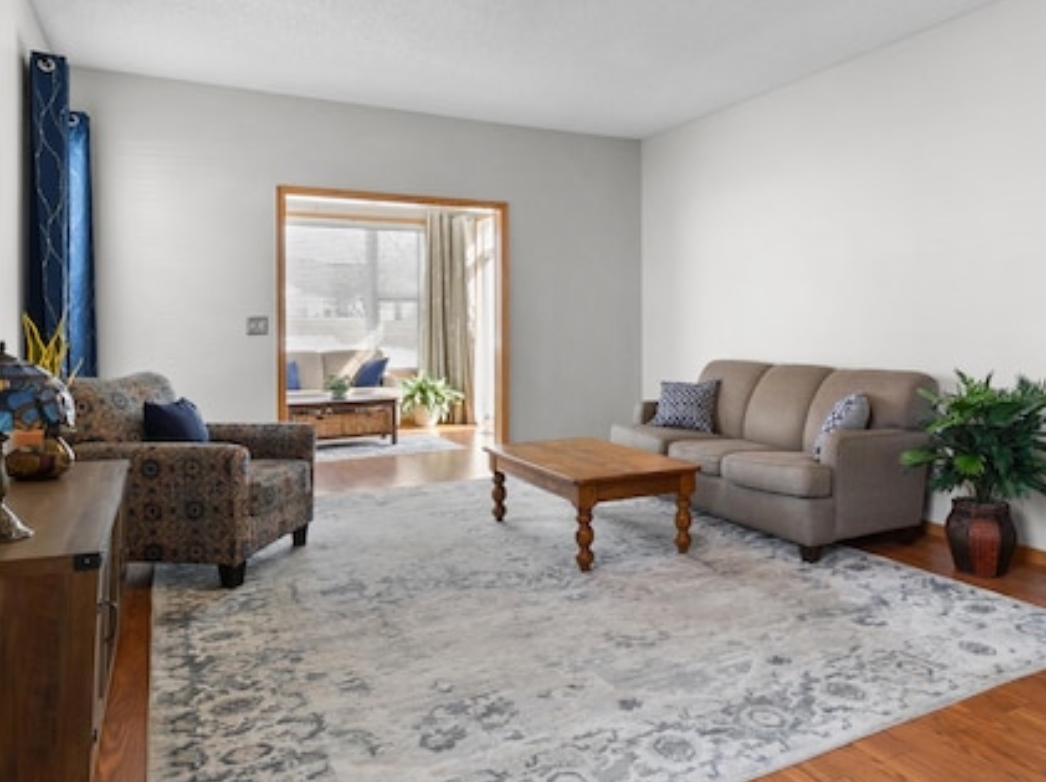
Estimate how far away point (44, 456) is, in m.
2.643
